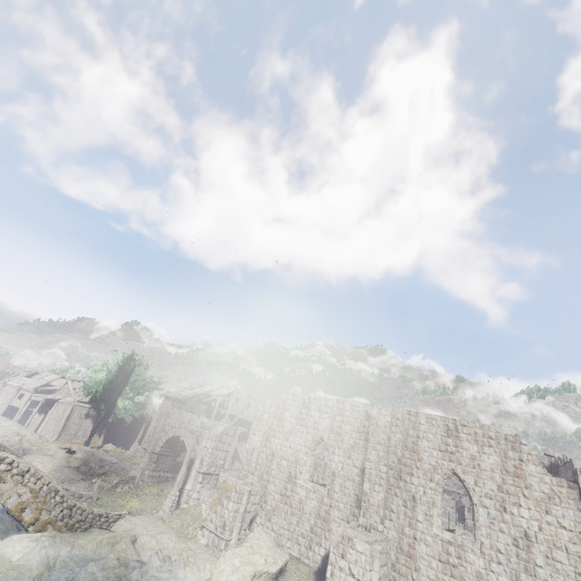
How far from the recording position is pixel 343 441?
20.0 metres

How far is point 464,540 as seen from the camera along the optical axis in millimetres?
14781

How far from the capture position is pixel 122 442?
1768 inches

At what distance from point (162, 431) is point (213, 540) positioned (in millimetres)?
11708

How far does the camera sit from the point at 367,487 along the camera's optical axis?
1761cm

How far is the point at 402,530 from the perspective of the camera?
1603cm

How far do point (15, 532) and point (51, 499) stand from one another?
397 cm

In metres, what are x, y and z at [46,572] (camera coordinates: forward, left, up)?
(13.90, 11.66, -13.49)

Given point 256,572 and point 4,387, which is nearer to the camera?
point 256,572

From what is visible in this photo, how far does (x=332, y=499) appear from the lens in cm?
1853

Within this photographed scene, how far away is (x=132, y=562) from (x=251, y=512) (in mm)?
7299

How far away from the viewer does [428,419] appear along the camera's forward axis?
18141 mm

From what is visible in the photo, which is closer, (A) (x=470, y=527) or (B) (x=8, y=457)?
(B) (x=8, y=457)

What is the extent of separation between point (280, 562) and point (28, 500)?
44.5 feet

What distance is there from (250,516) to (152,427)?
77.7 feet

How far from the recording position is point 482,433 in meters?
16.5

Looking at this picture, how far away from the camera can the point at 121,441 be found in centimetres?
4472

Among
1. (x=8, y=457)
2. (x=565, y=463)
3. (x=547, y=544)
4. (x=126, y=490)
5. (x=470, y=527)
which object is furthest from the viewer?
(x=126, y=490)

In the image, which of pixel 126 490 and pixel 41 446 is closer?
pixel 126 490

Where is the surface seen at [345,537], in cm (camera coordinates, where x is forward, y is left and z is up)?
(1476, -279, -1257)

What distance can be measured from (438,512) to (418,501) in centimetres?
103

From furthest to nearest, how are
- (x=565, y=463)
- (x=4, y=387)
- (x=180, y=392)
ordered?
(x=4, y=387)
(x=180, y=392)
(x=565, y=463)

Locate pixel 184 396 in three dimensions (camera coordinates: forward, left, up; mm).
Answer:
(36781, 13391, -13391)
